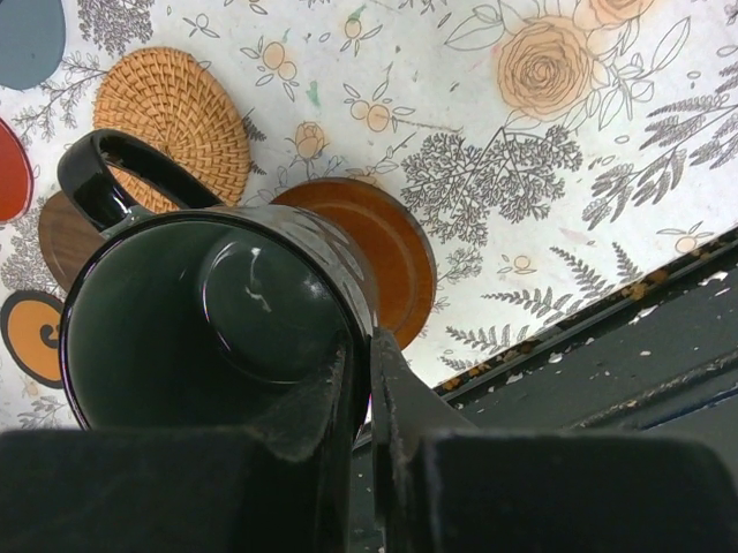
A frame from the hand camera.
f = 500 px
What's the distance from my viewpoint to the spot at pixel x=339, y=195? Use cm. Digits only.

25.7

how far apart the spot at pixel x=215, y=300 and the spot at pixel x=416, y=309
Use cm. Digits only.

11.9

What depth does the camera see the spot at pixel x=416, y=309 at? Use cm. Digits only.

27.2

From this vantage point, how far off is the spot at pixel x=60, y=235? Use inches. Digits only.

12.9

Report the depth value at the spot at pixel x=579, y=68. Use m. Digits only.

0.214

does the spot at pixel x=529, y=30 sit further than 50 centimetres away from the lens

No

